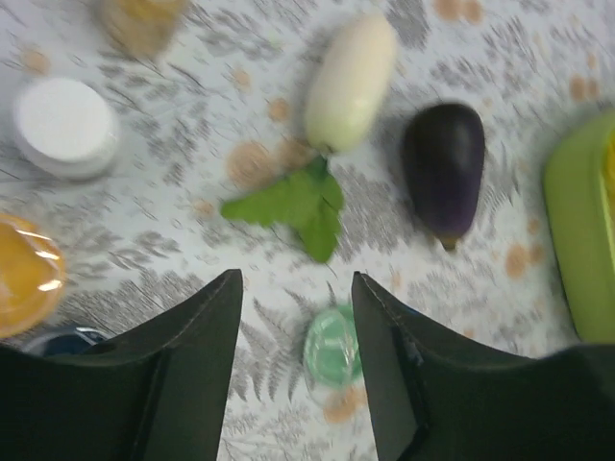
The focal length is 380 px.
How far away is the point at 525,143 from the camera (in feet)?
1.533

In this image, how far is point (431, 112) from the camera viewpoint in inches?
12.53

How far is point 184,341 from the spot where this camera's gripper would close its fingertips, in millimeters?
74

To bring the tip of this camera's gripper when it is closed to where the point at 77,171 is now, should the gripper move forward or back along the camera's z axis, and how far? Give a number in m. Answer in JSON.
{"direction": "forward", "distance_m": 0.039}

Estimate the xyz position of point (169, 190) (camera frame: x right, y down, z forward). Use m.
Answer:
(-0.097, -0.032, 0.279)

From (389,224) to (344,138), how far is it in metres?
0.115

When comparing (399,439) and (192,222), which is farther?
(192,222)

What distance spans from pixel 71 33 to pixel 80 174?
0.387 feet

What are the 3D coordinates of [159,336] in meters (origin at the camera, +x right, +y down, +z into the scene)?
(-0.031, 0.022, 0.081)

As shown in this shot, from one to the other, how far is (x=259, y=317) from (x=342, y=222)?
114 millimetres

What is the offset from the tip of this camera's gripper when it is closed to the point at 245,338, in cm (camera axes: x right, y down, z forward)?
(-4.4, 6.9, 16.4)

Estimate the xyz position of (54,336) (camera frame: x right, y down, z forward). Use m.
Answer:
(-0.155, 0.065, 0.235)

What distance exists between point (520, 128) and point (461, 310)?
0.237 metres

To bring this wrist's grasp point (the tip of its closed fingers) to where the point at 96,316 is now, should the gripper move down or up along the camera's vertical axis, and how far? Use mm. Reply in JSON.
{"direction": "down", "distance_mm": 40}

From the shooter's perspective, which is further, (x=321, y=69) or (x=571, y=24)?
(x=571, y=24)

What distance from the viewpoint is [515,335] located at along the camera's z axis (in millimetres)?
482

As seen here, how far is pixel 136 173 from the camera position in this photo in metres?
0.269

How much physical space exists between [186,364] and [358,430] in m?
0.351

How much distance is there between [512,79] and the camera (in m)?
0.449

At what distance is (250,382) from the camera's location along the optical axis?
31.8 cm

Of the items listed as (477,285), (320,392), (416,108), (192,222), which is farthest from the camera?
(477,285)

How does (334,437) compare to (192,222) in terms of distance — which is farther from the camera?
(334,437)

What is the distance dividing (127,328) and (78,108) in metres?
0.164

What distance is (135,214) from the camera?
26.9 cm

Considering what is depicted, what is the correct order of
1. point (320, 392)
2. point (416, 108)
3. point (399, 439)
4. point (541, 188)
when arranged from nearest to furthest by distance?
point (399, 439)
point (320, 392)
point (416, 108)
point (541, 188)

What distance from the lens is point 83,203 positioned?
0.833 feet

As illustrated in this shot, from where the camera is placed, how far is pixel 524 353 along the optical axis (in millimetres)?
493
